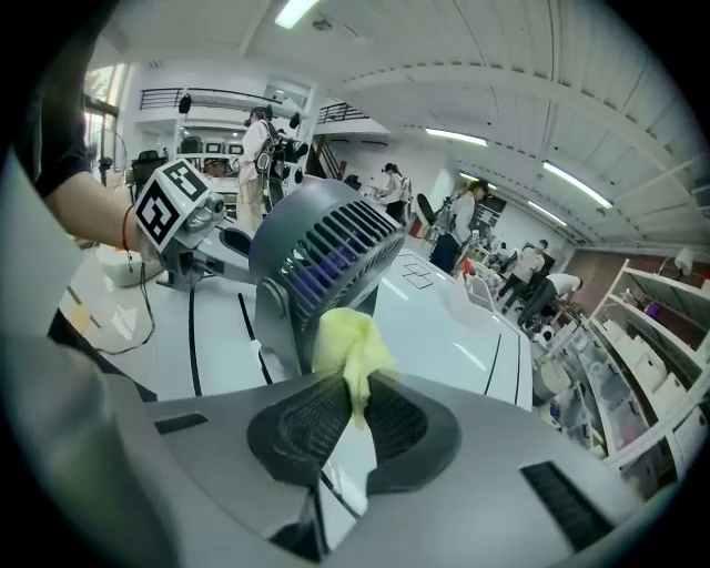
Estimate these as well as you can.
**How far does the camera sit from the cloth at (346, 342)?
A: 208 millimeters B: 97 millimeters C: 21 millimeters D: 45 millimeters**
B: 97 millimeters

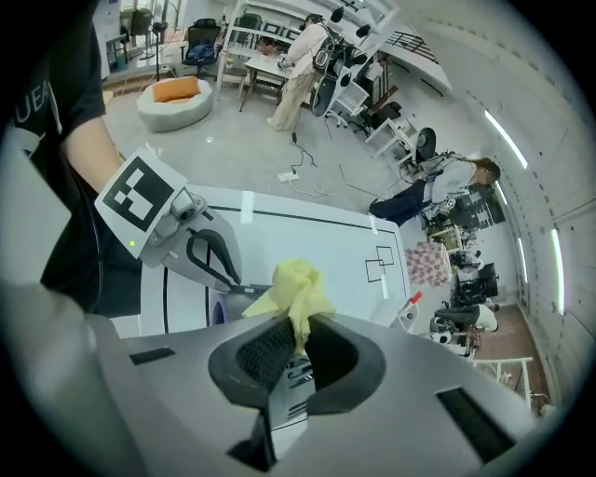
**How far does the camera sit from point (335, 139)?
A: 2186 millimeters B: 3635 millimeters C: 6045 millimeters D: 1314 millimeters**
A: 2186 millimeters

